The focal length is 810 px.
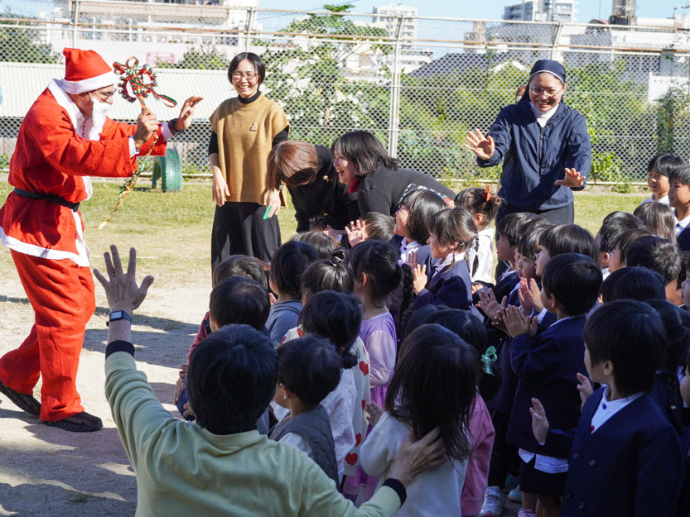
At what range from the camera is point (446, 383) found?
2426 millimetres

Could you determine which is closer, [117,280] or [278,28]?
[117,280]

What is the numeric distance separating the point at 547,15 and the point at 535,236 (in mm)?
63142

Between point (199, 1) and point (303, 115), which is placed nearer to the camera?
point (303, 115)

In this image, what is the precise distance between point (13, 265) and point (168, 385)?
425 cm

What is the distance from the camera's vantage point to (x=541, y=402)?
328 cm

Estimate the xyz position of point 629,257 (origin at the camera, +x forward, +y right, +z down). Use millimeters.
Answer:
(3912, 1368, -4)

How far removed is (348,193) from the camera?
5660mm

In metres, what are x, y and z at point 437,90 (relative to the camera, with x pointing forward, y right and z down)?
(15.94, 1.81, -3.29)

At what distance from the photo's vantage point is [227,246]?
632cm

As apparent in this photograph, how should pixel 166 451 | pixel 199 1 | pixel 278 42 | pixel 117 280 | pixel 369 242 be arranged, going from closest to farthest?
pixel 166 451, pixel 117 280, pixel 369 242, pixel 278 42, pixel 199 1

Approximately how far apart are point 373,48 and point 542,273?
12.5m

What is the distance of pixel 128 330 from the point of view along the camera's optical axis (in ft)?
7.75

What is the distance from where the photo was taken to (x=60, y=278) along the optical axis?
4.61 metres

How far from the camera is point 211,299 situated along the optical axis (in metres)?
3.33

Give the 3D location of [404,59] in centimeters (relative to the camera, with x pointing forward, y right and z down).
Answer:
(1563, 114, -383)

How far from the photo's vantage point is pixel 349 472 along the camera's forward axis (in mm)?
3111

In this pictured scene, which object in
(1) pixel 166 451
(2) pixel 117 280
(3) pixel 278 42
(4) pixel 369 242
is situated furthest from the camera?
(3) pixel 278 42

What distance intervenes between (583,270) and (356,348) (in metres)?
0.95

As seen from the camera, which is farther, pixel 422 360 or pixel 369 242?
pixel 369 242

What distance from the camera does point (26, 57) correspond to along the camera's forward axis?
1569 cm

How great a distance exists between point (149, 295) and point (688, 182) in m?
5.04

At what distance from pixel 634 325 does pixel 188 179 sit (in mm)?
14117
